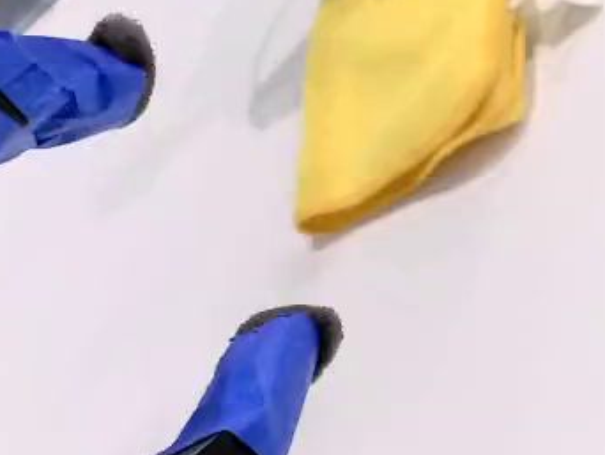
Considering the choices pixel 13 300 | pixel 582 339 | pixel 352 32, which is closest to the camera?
pixel 582 339

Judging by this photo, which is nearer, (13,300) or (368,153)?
(368,153)

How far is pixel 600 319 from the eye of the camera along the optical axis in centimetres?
22.1

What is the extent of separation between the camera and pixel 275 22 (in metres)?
0.406

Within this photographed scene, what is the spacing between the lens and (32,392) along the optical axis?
44.5cm

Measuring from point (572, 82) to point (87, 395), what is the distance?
27.3cm

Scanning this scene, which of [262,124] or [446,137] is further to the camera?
[262,124]

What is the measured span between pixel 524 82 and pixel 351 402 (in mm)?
127

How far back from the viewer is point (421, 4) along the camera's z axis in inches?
12.35

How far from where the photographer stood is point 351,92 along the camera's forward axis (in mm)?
325

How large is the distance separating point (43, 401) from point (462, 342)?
0.871 ft

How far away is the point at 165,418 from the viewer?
0.346 meters

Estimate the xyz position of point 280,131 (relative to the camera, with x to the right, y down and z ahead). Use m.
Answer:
(-0.010, -0.044, 0.370)

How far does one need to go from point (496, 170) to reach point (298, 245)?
0.094 metres

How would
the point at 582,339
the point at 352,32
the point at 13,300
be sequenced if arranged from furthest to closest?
1. the point at 13,300
2. the point at 352,32
3. the point at 582,339

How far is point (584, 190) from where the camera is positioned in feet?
0.792

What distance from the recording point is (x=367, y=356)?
10.92 inches

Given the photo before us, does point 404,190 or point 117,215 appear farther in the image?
point 117,215

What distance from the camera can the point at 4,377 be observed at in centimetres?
47.9

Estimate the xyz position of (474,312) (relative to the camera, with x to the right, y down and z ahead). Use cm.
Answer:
(5.5, 2.7, 25.2)

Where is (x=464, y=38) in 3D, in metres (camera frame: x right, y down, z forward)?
(0.058, -0.068, 0.284)

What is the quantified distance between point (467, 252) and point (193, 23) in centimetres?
26.8

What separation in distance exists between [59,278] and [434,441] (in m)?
0.296
